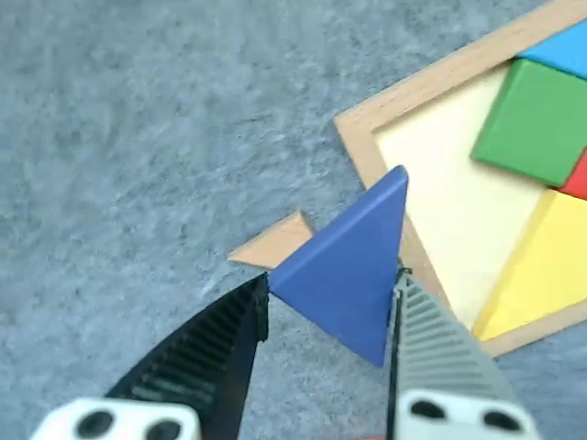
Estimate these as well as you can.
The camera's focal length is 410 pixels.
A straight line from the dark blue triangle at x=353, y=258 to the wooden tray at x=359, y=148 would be 0.05 metres long.
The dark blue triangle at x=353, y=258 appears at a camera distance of 0.11 metres.
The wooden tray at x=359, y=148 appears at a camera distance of 0.15 metres.
